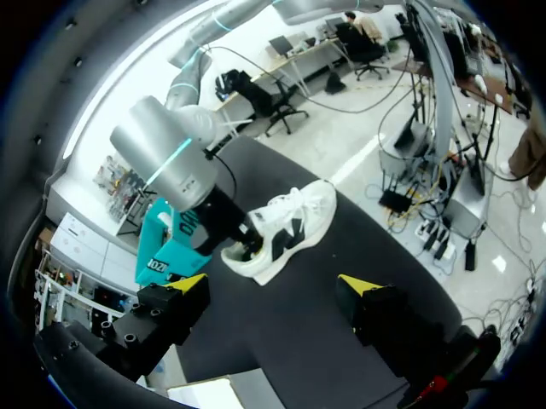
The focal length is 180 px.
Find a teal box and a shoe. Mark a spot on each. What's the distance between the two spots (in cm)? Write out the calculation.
Teal box: at (162, 263), depth: about 46.3 cm
Shoe: at (294, 221), depth: about 36.5 cm
Offset in the image plane: about 41.3 cm
Depth offset = 46.3 - 36.5 = 9.8 cm
Total distance = sqrt(offset in the image plane^2 + depth offset^2) = sqrt(41.3^2 + 9.8^2) = 42.4 cm
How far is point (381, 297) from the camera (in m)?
0.066
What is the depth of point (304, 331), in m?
0.291
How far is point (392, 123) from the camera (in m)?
1.400
